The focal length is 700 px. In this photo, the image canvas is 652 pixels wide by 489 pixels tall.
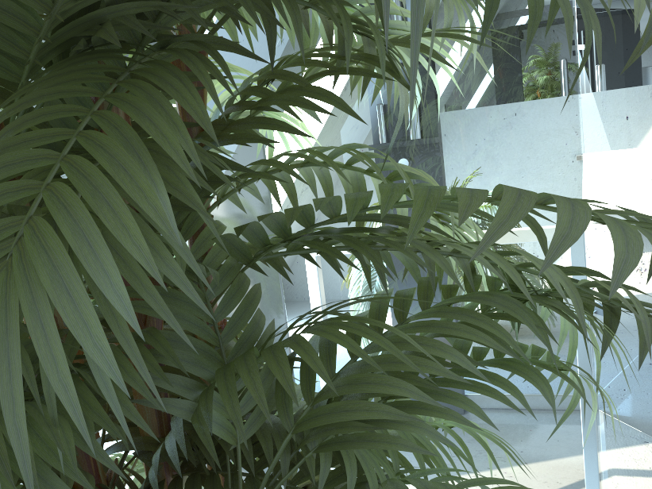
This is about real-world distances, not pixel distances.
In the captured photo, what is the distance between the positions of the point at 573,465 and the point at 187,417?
1424 mm

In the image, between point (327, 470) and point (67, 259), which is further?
point (327, 470)

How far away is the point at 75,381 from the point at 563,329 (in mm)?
507

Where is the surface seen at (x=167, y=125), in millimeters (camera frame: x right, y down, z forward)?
(-89, -67, 397)

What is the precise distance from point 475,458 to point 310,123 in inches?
36.9

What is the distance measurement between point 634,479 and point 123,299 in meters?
2.15

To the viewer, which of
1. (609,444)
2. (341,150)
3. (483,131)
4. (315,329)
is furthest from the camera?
(609,444)

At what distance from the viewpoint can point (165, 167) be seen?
0.47m

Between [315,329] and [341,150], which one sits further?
[341,150]

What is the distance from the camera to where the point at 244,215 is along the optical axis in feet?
6.13

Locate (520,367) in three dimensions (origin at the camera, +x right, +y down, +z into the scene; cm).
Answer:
(17, 11, 61)

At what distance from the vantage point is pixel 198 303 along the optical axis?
0.39 meters

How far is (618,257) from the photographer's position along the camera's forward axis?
307 millimetres

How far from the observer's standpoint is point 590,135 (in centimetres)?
245

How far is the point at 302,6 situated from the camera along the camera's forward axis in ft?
1.92

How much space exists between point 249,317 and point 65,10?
0.27 metres

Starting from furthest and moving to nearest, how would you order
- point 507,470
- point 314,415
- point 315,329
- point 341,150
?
point 507,470, point 341,150, point 314,415, point 315,329

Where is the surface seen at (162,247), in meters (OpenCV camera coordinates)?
(-0.09, 0.00, 0.40)

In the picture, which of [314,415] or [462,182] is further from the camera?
[462,182]

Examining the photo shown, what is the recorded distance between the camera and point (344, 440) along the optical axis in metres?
0.55

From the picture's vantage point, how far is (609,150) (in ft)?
7.77

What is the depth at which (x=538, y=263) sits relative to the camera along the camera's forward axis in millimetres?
549

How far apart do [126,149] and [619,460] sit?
7.37ft
